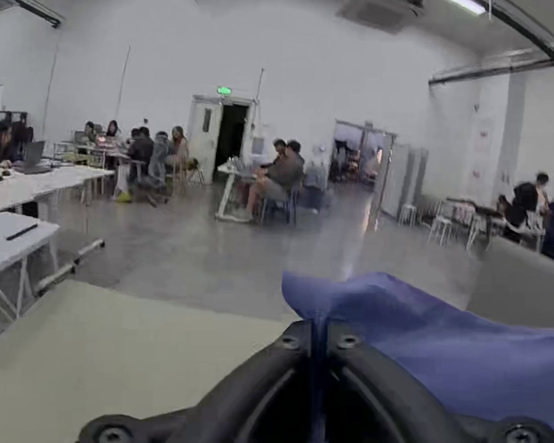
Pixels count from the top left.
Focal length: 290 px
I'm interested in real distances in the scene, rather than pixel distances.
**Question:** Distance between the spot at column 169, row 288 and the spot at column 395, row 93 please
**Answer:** ~699.2 cm

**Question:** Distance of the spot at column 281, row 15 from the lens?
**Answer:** Maybe 578.3 cm.

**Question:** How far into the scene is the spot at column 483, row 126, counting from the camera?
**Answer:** Depth: 633.1 cm.

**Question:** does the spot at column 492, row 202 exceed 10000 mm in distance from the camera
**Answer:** No.

